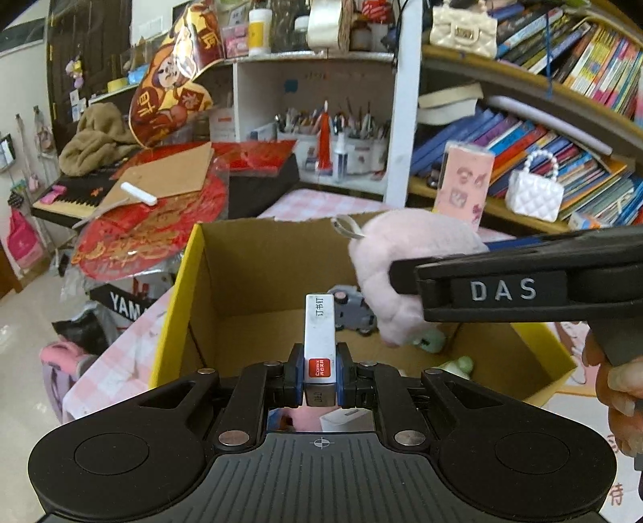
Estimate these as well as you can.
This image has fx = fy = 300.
Give me the range from the camera to the spot at pixel <138, 190>.
Options: 76.4 cm | 165.4 cm | 51.9 cm | 112.4 cm
51.9 cm
I'm trying to figure out how much farther back the spot at pixel <469, 166> is than the spot at pixel <558, 299>. Any idea?
Options: 59.7 cm | 109.9 cm | 17.6 cm | 32.4 cm
32.4 cm
What's the camera's distance to the spot at pixel <193, 332>?
Options: 39.2 cm | 77.7 cm | 19.8 cm
19.8 cm
Of the spot at pixel <193, 252> and the spot at pixel <252, 143>, which one is farther from the camera?
Options: the spot at pixel <252, 143> | the spot at pixel <193, 252>
the spot at pixel <252, 143>
What distance separates the spot at pixel <265, 328> from the camera?
Options: 30.9 cm | 7.6 cm | 19.3 cm | 12.1 cm
30.9 cm
How far is the spot at pixel <193, 332> to the spot at pixel <265, 328>?
Options: 11.7 cm | 25.1 cm
11.7 cm
How far is the spot at pixel <558, 299> to the spot at pixel <469, 166>?
Options: 39.6 cm | 18.6 cm | 84.2 cm | 179.3 cm
39.6 cm
